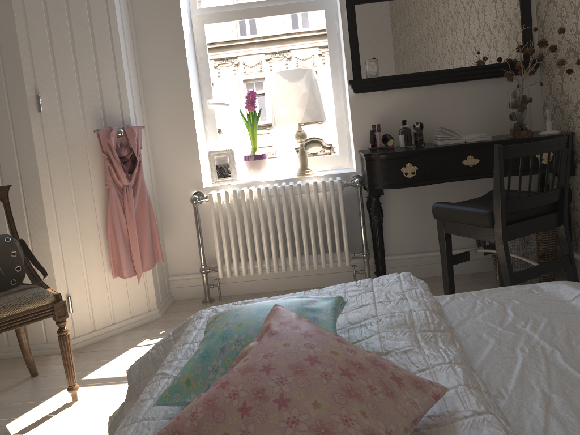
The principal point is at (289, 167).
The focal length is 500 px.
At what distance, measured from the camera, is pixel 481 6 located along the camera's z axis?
292 centimetres

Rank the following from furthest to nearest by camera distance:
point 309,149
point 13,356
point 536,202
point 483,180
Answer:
point 309,149 > point 483,180 > point 13,356 > point 536,202

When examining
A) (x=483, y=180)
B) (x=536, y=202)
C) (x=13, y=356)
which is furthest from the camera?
(x=483, y=180)

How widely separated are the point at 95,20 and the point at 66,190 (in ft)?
3.00

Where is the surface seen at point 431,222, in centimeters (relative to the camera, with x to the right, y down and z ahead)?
(86, 34, 305)

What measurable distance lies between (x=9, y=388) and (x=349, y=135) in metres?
2.30

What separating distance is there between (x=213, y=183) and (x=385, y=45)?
134cm

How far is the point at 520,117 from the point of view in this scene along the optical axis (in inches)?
106

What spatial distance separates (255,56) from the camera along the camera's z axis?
3261 mm

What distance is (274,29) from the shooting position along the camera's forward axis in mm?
3239

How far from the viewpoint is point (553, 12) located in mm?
2706

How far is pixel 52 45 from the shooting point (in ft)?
8.28

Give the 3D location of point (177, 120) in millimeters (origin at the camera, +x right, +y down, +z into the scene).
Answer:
(-694, -284, 3070)

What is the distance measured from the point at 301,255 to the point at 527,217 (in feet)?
4.31

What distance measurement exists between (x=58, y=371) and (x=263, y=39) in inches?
86.6

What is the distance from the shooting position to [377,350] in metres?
1.08

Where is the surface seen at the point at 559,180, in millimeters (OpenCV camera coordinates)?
(1168, 60, 2163)

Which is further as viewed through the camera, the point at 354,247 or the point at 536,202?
the point at 354,247

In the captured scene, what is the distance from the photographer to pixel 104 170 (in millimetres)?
2692

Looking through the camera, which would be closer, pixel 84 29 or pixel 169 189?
pixel 84 29

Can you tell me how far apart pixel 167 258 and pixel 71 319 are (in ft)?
2.33

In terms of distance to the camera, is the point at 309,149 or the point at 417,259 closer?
the point at 417,259

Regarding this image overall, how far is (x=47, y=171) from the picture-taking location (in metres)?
2.51
